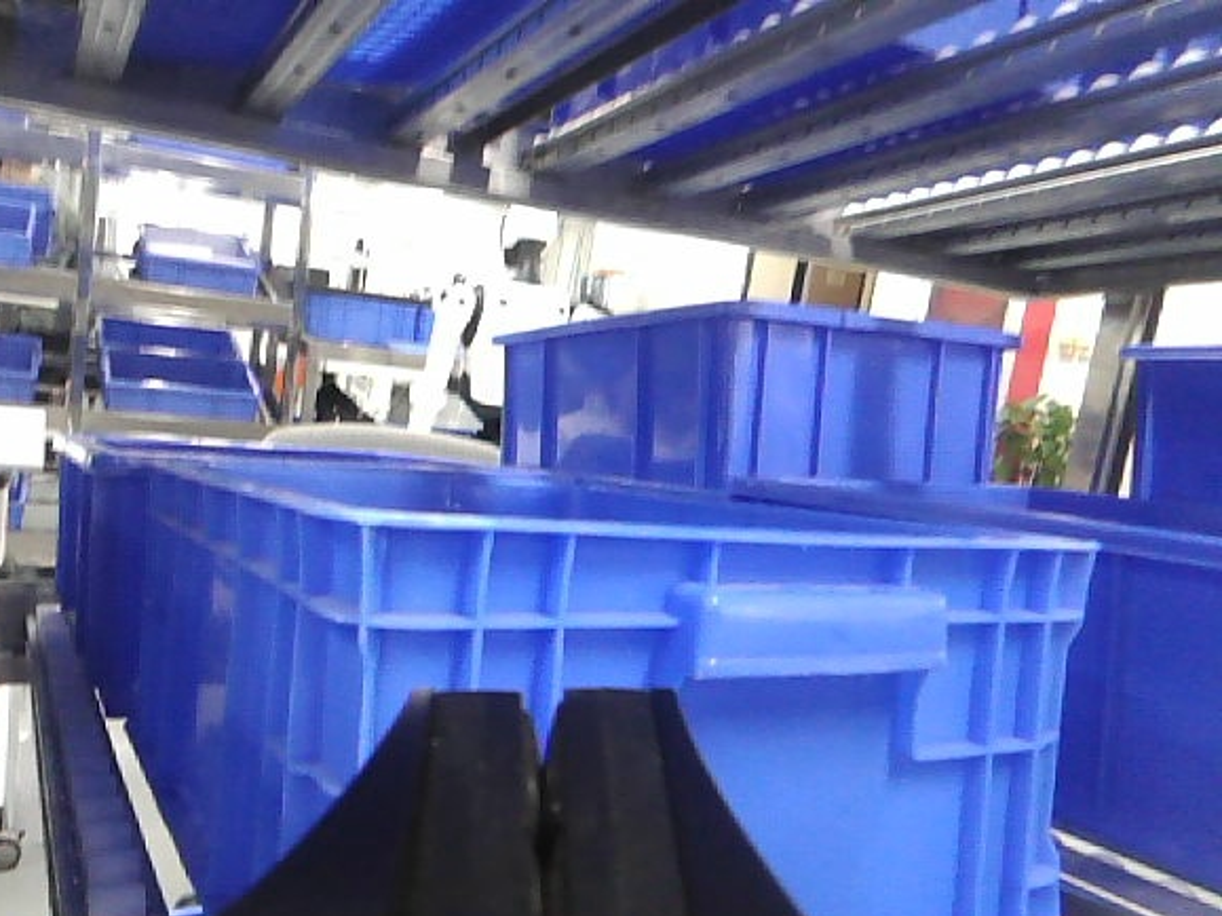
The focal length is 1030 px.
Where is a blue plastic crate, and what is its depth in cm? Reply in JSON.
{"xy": [703, 395], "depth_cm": 90.9}
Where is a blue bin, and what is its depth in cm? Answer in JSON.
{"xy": [864, 670], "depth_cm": 35.2}
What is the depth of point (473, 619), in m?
0.297
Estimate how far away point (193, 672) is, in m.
0.468
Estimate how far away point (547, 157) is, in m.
1.074
